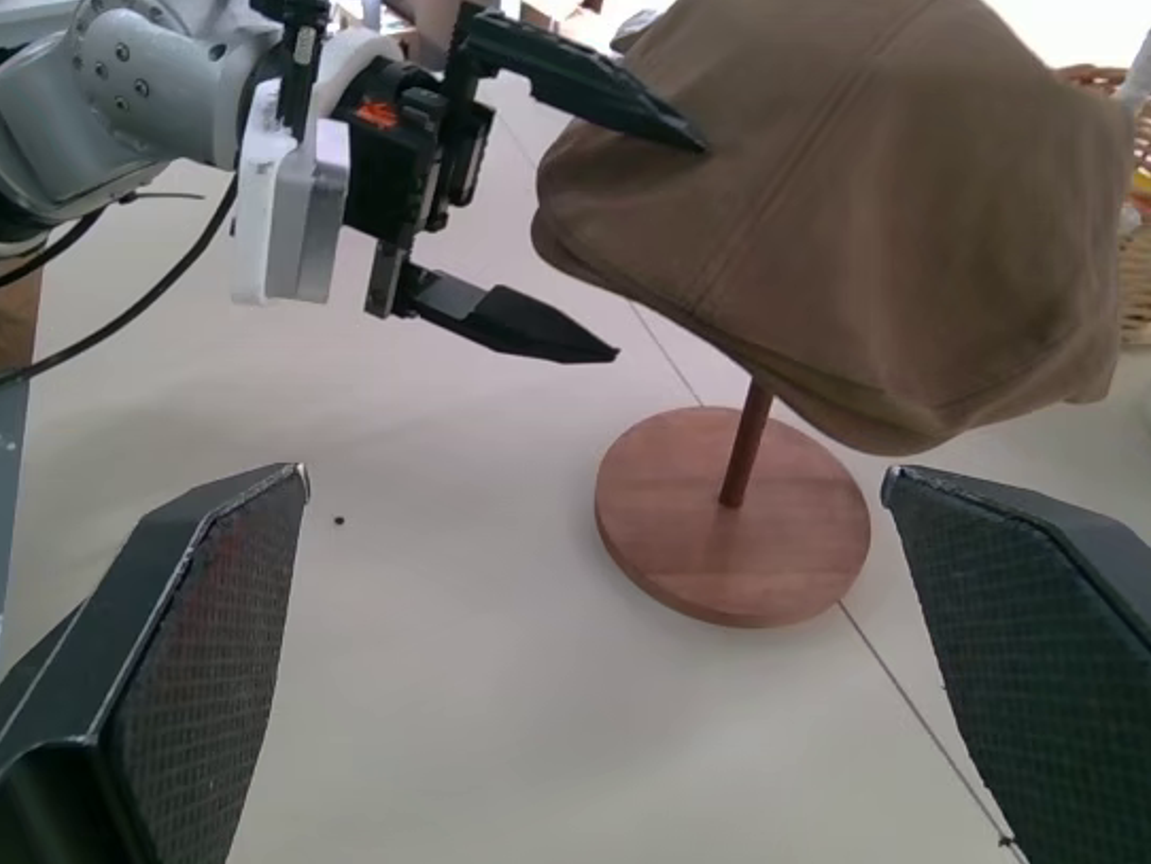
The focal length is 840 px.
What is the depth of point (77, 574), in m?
0.410
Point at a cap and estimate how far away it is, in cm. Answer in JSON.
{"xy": [871, 194], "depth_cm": 26.2}
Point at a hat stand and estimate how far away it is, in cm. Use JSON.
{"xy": [735, 525], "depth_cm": 41.9}
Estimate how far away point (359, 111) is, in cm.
28.6
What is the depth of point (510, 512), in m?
0.437
